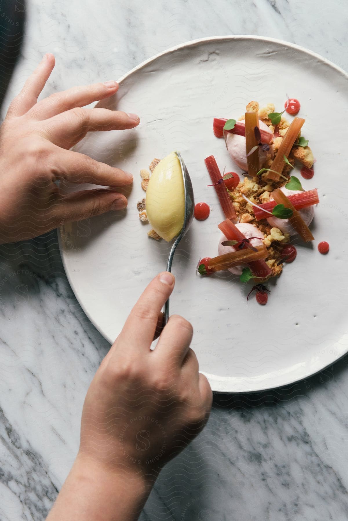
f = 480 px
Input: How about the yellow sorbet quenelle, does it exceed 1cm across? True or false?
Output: true
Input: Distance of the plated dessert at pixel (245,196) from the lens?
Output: approximately 36.9cm
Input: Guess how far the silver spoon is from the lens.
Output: approximately 34.9cm
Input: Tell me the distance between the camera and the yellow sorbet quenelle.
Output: approximately 34.5cm
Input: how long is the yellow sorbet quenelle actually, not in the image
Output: approximately 6.3cm
